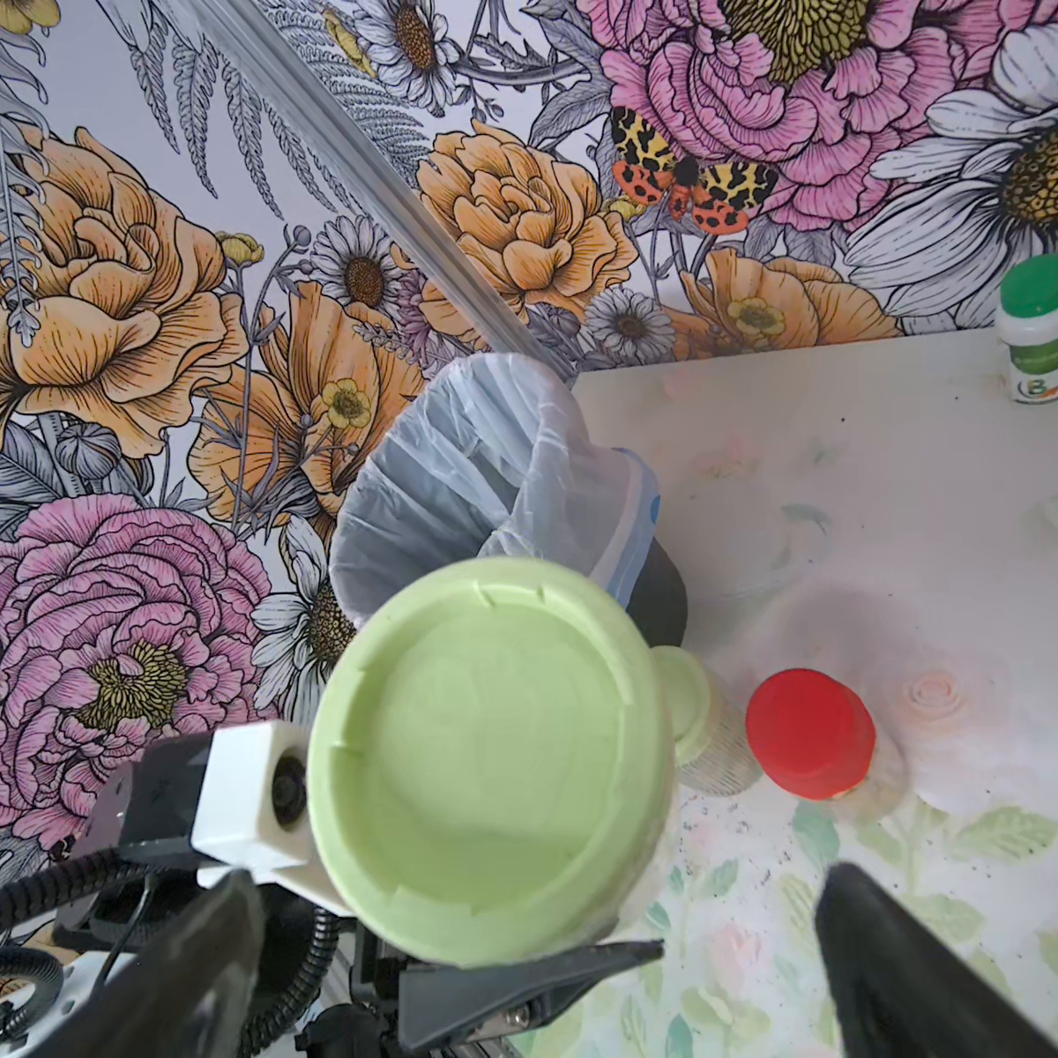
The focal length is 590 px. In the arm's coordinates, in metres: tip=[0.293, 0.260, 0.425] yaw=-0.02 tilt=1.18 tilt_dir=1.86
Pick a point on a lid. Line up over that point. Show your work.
Lid: at (485, 759)
Spot straight below the gripper: (589, 901)
Gap right in the image ≈ -0.015 m
Gap up in the image ≈ 0.023 m
Image right, in the arm's axes = (cos(yaw), sin(yaw)) = (cos(-0.02), sin(-0.02)) = (1.000, -0.020)
Image up, in the arm's axes = (-sin(yaw), cos(yaw)) = (0.020, 1.000)
Move = gap right × image right + gap up × image up = -0.015 × (1.000, -0.020) + 0.023 × (0.020, 1.000) = (-0.015, 0.023) m
Target = tip + move = (0.293, 0.260) + (-0.015, 0.023) = (0.278, 0.283) m
Distance to move = √((-0.015)² + 0.023²) = 0.027 m
Lined up already (within 0.02 m)? 0.027 ≥ 0.02, so no
